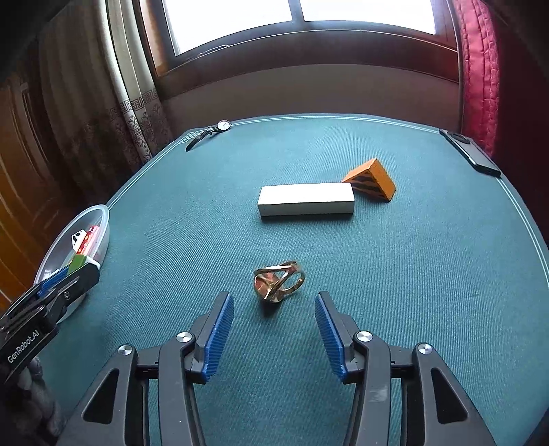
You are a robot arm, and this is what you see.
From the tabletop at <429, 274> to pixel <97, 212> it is 0.444m.
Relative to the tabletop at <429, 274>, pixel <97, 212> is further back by 0.124m.
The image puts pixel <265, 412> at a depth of 0.096m.
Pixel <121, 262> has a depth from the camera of 0.205m.
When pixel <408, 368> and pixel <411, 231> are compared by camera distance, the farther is pixel <411, 231>.
